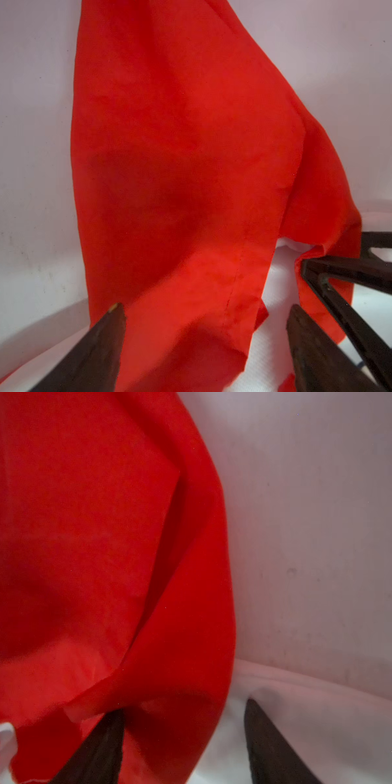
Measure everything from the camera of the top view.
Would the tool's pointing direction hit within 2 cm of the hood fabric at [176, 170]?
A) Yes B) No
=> B
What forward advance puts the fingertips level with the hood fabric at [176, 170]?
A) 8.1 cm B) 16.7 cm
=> A
